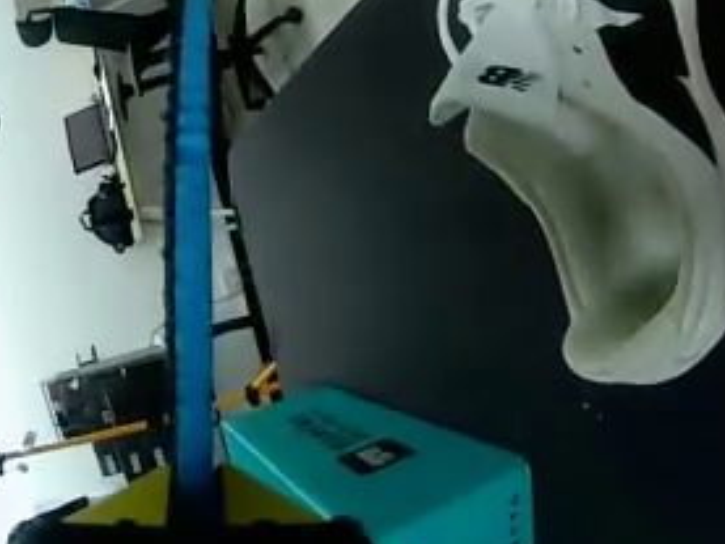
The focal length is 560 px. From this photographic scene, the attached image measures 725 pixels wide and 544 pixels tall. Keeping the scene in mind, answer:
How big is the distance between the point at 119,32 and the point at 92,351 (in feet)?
5.850

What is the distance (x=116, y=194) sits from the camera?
269.4 cm

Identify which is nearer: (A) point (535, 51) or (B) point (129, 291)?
(A) point (535, 51)

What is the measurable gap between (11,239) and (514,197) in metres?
2.996

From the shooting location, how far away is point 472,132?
23.1 centimetres

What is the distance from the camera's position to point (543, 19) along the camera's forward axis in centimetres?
20.3

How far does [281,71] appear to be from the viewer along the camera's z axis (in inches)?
94.32

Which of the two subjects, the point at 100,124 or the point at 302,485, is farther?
the point at 100,124

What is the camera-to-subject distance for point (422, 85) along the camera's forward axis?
1.414 feet

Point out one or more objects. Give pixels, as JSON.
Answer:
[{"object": "insole", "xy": [187, 262]}, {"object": "shoe", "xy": [605, 158]}]

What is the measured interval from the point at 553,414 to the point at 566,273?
0.183 metres

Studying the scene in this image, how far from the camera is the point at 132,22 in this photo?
6.190 ft

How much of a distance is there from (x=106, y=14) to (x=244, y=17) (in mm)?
662

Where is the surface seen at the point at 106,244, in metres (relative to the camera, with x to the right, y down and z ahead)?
(-1.413, -0.157, 2.827)

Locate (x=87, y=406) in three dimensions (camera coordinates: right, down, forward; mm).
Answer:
(-1358, 700, 2483)

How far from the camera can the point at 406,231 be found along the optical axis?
1.678ft

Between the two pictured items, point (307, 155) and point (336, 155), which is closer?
point (336, 155)

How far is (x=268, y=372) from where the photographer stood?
249.6cm
